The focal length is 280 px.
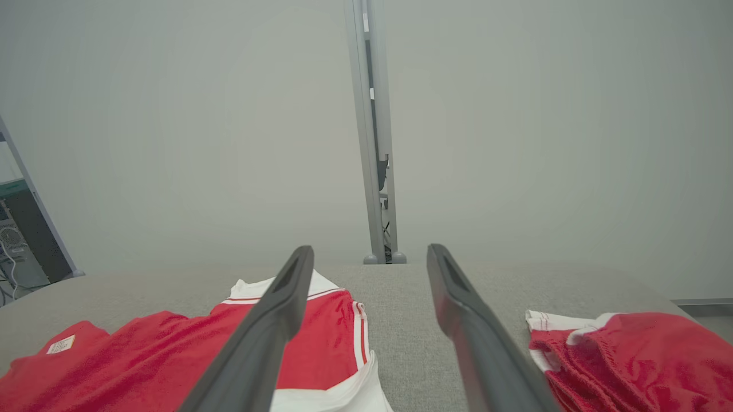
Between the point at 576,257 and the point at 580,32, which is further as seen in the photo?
the point at 576,257

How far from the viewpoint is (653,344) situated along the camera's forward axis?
21.8 cm

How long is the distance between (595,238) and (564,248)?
0.238 feet

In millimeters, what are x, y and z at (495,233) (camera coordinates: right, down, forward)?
(323, 12, 698)

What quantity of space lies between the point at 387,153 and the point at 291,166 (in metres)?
0.237

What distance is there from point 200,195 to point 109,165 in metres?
0.261

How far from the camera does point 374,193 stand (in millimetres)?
702

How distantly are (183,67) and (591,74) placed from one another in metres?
0.879

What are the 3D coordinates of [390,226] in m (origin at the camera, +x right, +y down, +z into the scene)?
(0.066, -0.005, 0.732)

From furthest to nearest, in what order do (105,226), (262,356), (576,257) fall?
1. (105,226)
2. (576,257)
3. (262,356)

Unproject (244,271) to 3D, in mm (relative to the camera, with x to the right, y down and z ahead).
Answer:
(-209, 74, 489)

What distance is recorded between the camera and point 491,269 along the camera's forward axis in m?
0.411

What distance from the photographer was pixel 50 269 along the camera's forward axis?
3.772 feet

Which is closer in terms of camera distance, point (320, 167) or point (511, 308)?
point (511, 308)

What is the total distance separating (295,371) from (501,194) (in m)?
0.597

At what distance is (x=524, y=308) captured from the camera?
0.316 meters

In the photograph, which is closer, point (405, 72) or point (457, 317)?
point (457, 317)

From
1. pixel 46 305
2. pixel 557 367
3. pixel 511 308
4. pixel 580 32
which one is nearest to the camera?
pixel 557 367

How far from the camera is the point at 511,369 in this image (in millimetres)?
61

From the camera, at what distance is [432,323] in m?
0.309

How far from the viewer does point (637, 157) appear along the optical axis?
1.932ft

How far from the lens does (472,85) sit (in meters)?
0.590

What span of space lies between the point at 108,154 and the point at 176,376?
76.4 cm
